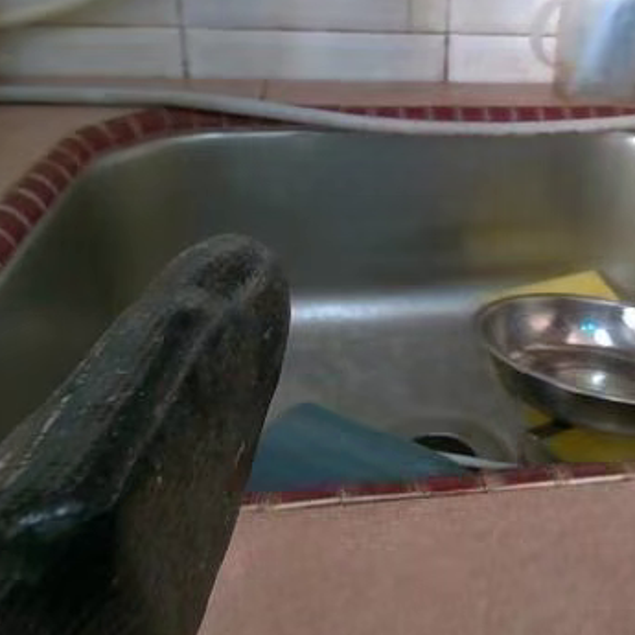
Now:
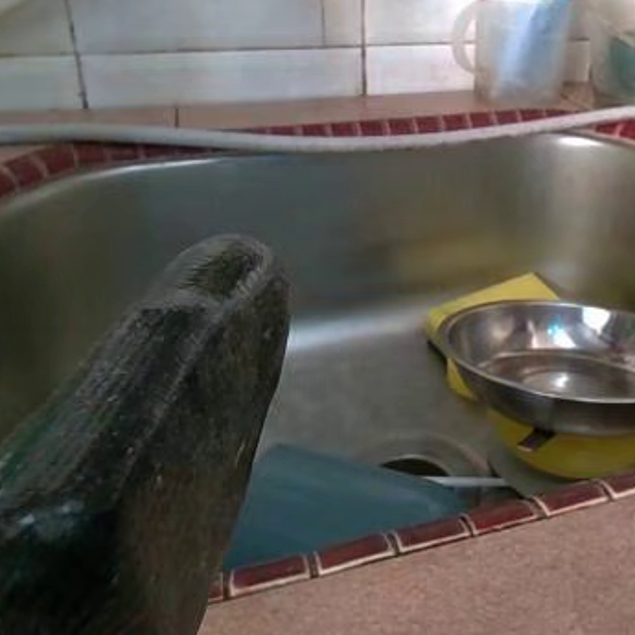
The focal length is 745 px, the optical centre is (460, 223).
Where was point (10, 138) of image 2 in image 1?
[112, 100]
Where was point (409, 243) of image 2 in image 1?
[472, 229]
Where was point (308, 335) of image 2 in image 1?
[368, 308]
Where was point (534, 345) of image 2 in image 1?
[571, 340]
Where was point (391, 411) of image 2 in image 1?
[435, 388]
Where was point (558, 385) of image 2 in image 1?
[593, 382]
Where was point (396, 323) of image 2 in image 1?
[454, 305]
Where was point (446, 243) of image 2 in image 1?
[509, 232]
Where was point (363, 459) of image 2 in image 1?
[401, 430]
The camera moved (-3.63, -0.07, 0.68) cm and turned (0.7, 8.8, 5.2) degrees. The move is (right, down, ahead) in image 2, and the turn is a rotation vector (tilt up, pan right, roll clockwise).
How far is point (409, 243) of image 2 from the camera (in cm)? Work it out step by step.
Match in image 1: (472, 229)
Lens distortion: small
Without the rotation = (472, 229) rotated by (-0.7, -8.8, -5.2) degrees = (358, 242)
Shift in x = 358 - 409 = -51 px
Pixels from centre = 358 - 460 = -102 px
Depth = (focal length × move right - pixels from centre × move ahead) / shift = (745 × (-3.63) - (-102) × 0.68) / (-51) = (-2704.35 - (-69.36)) / (-51) = -2634.99 / (-51) = 51.7 cm
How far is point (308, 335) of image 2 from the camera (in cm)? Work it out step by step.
Match in image 1: (368, 308)
Lens distortion: small
Without the rotation = (368, 308) rotated by (-0.7, -8.8, -5.2) degrees = (257, 334)
Shift in x = 257 - 308 = -51 px
Pixels from centre = 257 - 460 = -203 px
Depth = (focal length × move right - pixels from centre × move ahead) / shift = (745 × (-3.63) - (-203) × 0.68) / (-51) = (-2704.35 - (-138.04)) / (-51) = -2566.31 / (-51) = 50.3 cm
